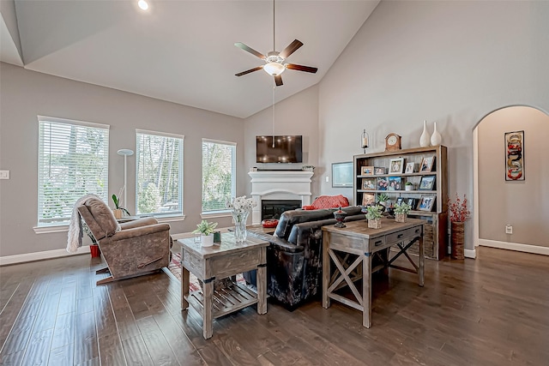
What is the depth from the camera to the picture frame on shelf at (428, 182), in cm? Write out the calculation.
Edge pixels: (419, 183), (435, 183)
Actual size across the line of sight ≈ 27.9 cm
Size in the image = 435 − 419 = 16 px
Focal length ≈ 240 px
Depth = focal length × actual size ÷ size in the image = 240 × 27.9 ÷ 16 = 418.5 cm
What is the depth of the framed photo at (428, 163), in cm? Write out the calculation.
Edge pixels: (427, 156), (427, 172)
Actual size across the line of sight ≈ 27.7 cm
Size in the image = 172 − 156 = 16 px
Depth = focal length × actual size ÷ size in the image = 240 × 27.7 ÷ 16 = 415.5 cm
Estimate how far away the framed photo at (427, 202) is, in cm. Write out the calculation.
Edge pixels: (417, 209), (435, 195)
Actual size across the line of sight ≈ 39.2 cm
Size in the image = √((435 − 417)² + (209 − 195)²) = 23 px
Depth = focal length × actual size ÷ size in the image = 240 × 39.2 ÷ 23 = 409.0 cm
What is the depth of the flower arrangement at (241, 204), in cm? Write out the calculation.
Edge pixels: (226, 204), (256, 203)
Actual size across the line of sight ≈ 29.0 cm
Size in the image = √((256 − 226)² + (204 − 203)²) = 30 px
Depth = focal length × actual size ÷ size in the image = 240 × 29.0 ÷ 30 = 232.0 cm
